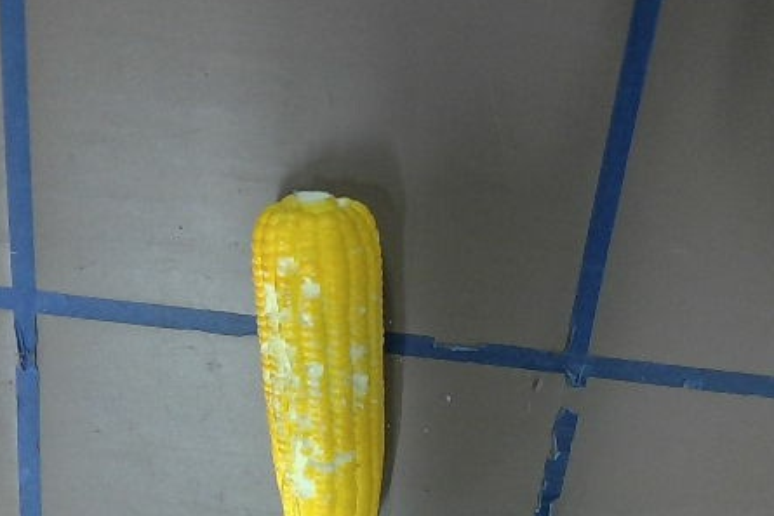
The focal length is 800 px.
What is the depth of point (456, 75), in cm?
30.9
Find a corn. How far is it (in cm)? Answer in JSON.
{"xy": [317, 254], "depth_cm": 29.1}
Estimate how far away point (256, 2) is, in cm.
30.1
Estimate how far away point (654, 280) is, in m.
0.336
